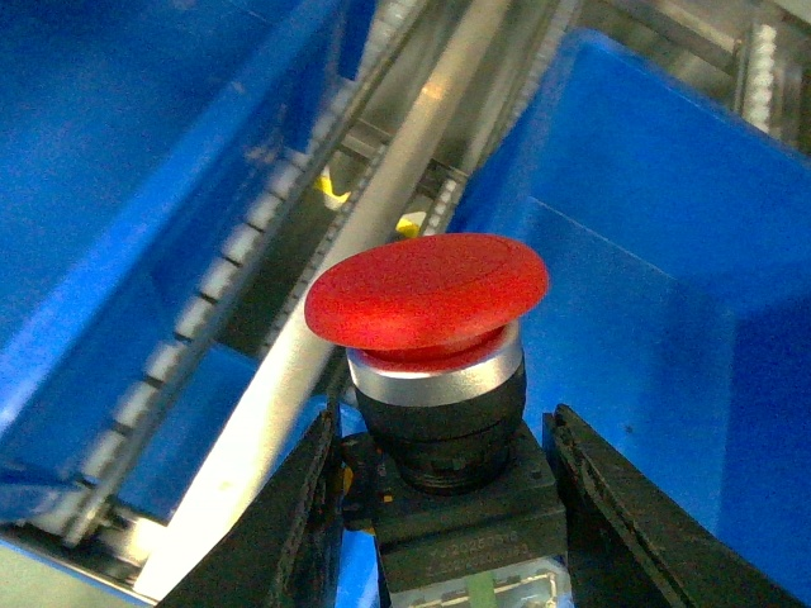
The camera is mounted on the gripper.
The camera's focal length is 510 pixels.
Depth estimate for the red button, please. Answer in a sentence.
In camera coordinates, the red button has a depth of 7.0 cm.
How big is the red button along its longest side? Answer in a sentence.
In the real world, the longest dimension of the red button is about 3.8 cm.
